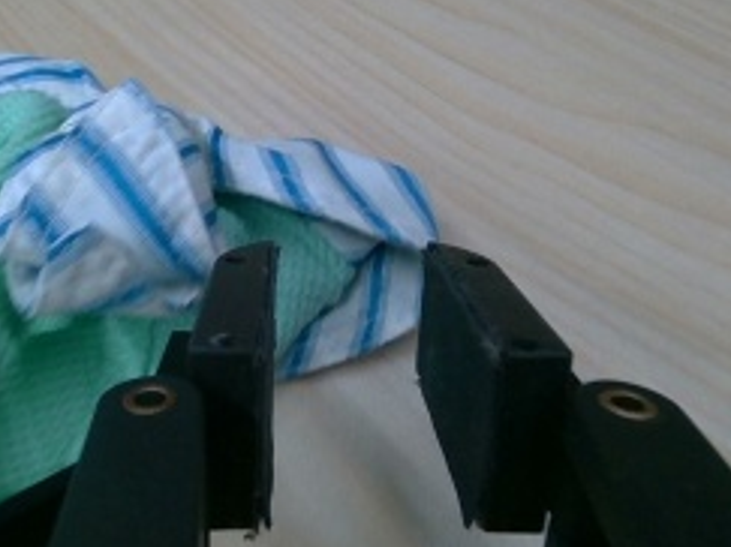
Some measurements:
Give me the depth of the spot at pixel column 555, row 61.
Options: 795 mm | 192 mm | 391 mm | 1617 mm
192 mm
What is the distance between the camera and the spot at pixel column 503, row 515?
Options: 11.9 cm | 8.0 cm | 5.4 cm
8.0 cm
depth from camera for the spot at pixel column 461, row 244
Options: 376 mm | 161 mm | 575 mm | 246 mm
161 mm
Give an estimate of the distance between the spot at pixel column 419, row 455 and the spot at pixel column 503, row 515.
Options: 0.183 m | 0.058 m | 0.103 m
0.058 m
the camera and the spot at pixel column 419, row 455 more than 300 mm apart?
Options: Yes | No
No
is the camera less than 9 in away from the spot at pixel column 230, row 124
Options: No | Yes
Yes
